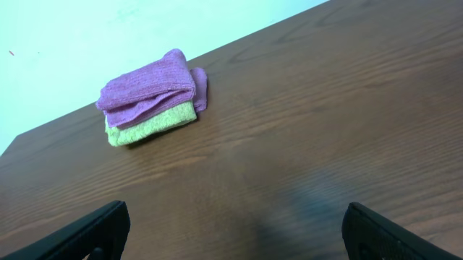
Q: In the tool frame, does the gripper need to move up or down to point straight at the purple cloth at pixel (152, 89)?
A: down
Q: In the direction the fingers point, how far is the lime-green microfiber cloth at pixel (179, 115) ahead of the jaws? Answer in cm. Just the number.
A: 27.7
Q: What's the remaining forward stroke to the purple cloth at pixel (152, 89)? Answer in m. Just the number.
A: 0.274
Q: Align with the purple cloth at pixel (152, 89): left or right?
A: left
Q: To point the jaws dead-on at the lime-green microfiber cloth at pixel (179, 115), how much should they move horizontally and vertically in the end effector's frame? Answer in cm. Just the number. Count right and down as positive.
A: -8.7, 7.1
